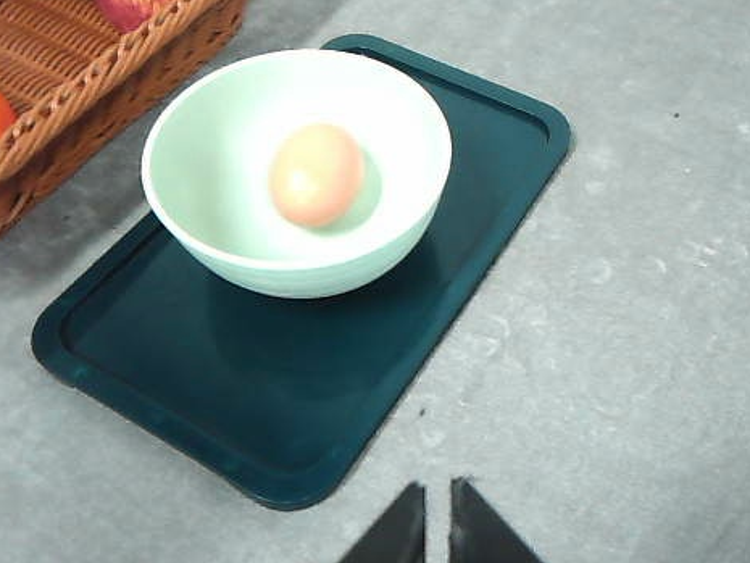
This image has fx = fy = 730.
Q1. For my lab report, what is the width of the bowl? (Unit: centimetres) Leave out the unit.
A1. 13.4

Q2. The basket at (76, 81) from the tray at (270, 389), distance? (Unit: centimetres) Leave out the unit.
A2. 17.5

